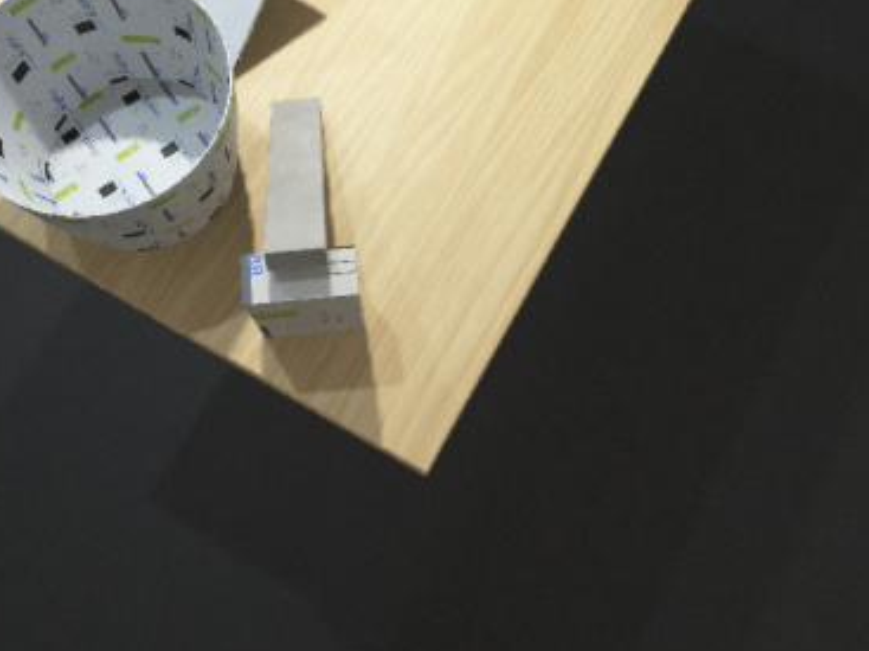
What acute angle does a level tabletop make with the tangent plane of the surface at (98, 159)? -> 0°
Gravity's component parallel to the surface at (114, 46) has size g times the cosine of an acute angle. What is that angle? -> 11°
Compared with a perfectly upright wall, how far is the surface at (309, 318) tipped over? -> 0°
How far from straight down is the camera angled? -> 15°
